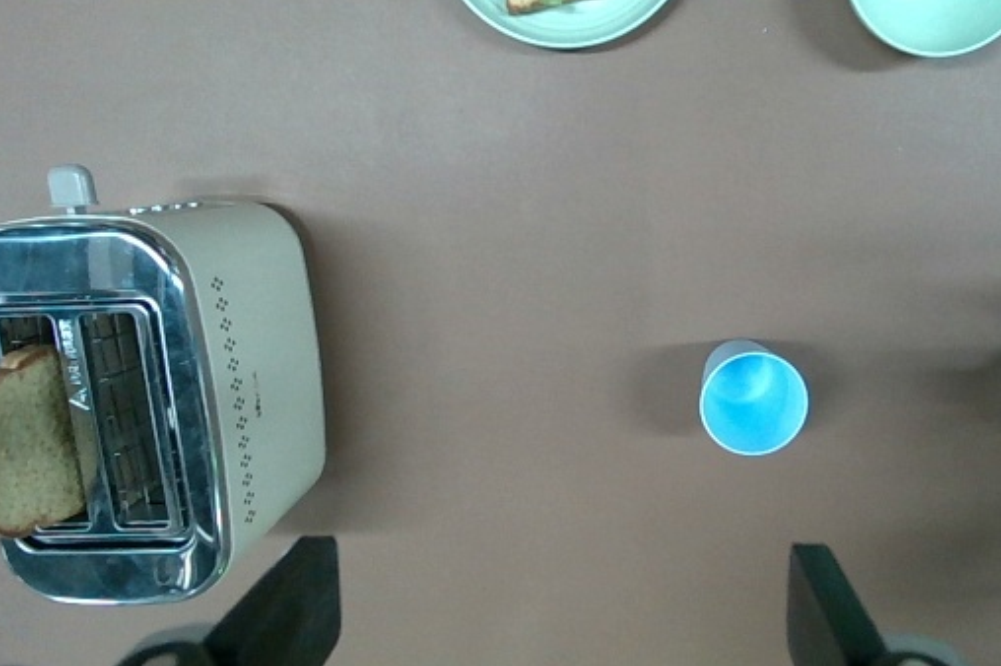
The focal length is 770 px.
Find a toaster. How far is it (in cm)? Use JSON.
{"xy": [176, 308], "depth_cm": 45.5}
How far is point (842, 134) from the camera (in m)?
0.591
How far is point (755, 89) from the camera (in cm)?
58.7
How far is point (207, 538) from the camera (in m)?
0.485
